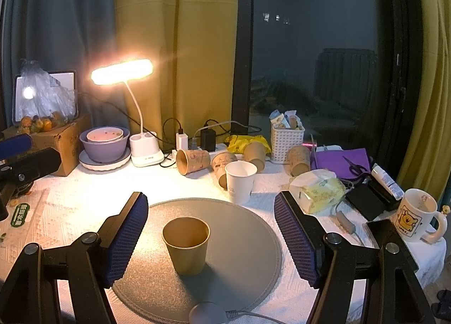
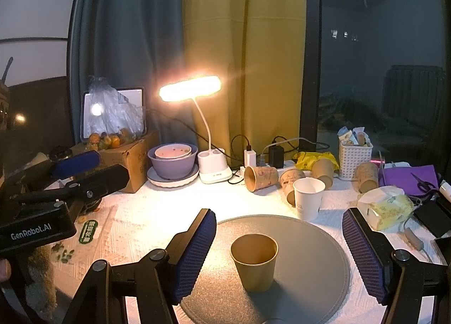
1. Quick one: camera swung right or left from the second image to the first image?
Right
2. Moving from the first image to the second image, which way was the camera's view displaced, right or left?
Left
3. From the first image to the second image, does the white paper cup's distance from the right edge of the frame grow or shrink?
Shrink
